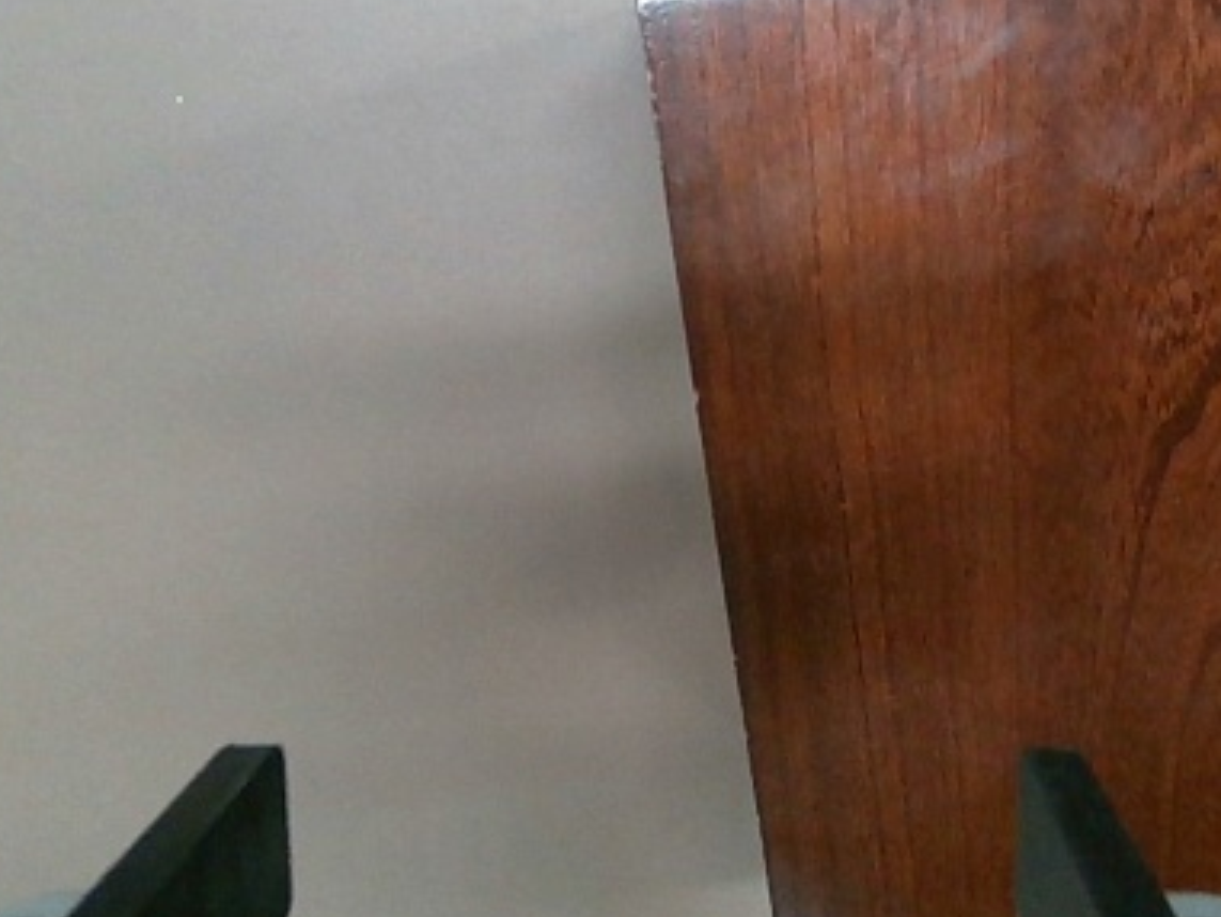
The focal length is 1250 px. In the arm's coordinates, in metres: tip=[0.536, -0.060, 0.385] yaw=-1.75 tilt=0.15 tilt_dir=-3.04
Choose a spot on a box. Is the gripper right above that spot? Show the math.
Box: pixel (1136, 421)
Going straight down, the gripper lands at: (670, 249)
Offset right in the picture ≈ 0.133 m
Offset up in the picture ≈ -0.015 m
Picture right, in the arm's axes = (cos(yaw), sin(yaw)) = (cos(-1.75), sin(-1.75)) = (-0.178, -0.984)
Picture up, in the arm's axes = (-sin(yaw), cos(yaw)) = (0.984, -0.178)
Move = offset right × picture right + offset up × picture up = 0.133 × (-0.178, -0.984) + (-0.015) × (0.984, -0.178) = (-0.038, -0.128) m
New position = tip + move = (0.536, -0.060) + (-0.038, -0.128) = (0.498, -0.188) m
Length of the move = √((-0.038)² + (-0.128)²) = 0.134 m
Lined up (within 0.02 m)? 0.134 ≥ 0.02, so no
